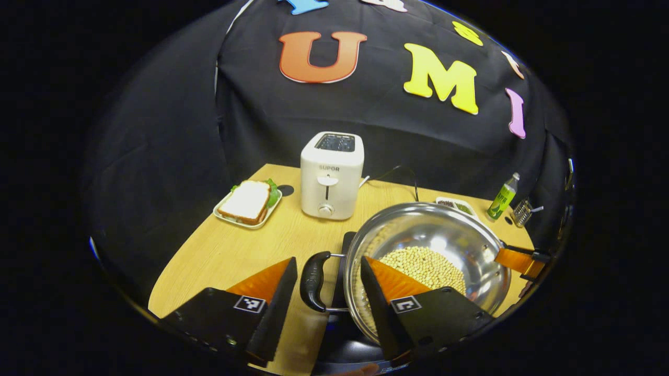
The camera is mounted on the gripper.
Of the two, the sandwich plate at 248,200 and the steel pot at 434,229, the farther is the sandwich plate.
The camera is separated from the white toaster at 331,175 by 0.286 meters.
The distance from the camera to the spot at 250,88 is 0.434 meters.
The scene depth at the spot at 362,223 is 0.362 meters.
Of the spot at 320,180 and the spot at 194,168, the more distant from the viewpoint is the spot at 194,168.
